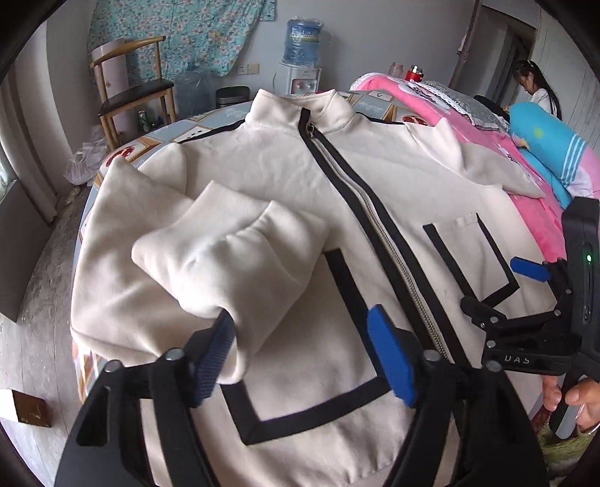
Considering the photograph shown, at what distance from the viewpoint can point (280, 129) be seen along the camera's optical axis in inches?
12.30

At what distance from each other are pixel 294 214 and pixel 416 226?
0.462ft

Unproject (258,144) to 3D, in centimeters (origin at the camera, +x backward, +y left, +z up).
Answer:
(-29.3, 5.8, 15.0)

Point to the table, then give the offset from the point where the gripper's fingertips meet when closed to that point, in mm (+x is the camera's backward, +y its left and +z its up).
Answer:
[180,129], offset (-204, 217, 257)

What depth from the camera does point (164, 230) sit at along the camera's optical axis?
0.17 m

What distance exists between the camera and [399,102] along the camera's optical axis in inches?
18.34

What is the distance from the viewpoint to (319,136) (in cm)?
32.1

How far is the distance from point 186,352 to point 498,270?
0.33 meters

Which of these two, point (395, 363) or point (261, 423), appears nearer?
point (395, 363)

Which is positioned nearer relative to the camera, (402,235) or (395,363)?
(395,363)

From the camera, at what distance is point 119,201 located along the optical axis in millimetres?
178

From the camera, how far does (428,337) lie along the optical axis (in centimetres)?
16.2

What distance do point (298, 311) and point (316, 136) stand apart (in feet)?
0.89

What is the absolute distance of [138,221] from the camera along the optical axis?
180 millimetres

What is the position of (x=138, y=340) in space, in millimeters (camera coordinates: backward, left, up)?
(-119, 109, -60)

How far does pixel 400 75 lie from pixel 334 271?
1.22 metres

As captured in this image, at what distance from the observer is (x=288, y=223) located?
18.8 centimetres

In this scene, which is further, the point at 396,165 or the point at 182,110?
the point at 182,110

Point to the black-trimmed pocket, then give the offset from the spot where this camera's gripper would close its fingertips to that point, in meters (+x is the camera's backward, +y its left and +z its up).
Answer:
[338,360], offset (-0.019, -0.027, -0.042)
